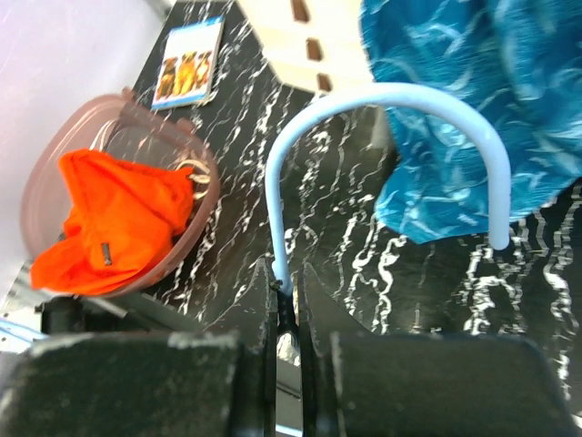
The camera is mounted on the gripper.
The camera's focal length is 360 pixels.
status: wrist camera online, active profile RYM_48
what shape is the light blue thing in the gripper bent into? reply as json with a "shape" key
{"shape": "hook"}
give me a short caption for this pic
gripper holding a bent blue tube
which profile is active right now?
RYM_48
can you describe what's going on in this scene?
a dark gripper is holding a light blue curved tube over a black surface with white marble veins. to the left there's a clear pinkish container with bright orange fabric in it, and a small case with animals on the cover sits near the top. a crinkly blue plastic bag and a cream-coloured slotted item are at the upper right.
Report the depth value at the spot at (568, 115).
About 34.1 centimetres.
